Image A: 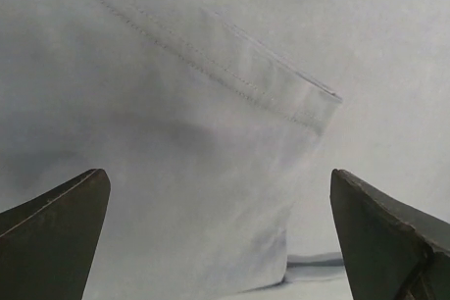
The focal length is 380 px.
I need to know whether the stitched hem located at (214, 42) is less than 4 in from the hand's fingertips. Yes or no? yes
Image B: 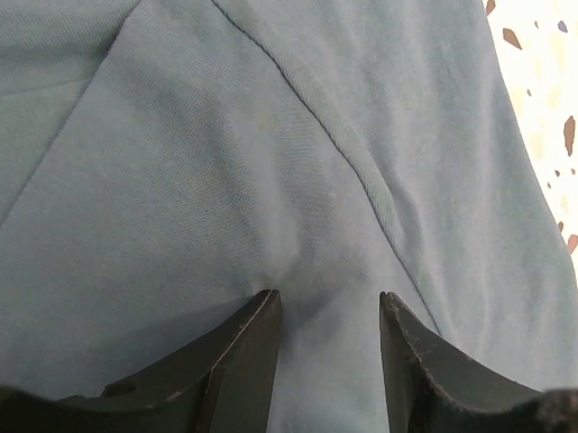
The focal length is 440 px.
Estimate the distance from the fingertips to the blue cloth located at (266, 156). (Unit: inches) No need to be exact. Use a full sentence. The distance separating the blue cloth located at (266, 156) from the fingertips is 2 in.
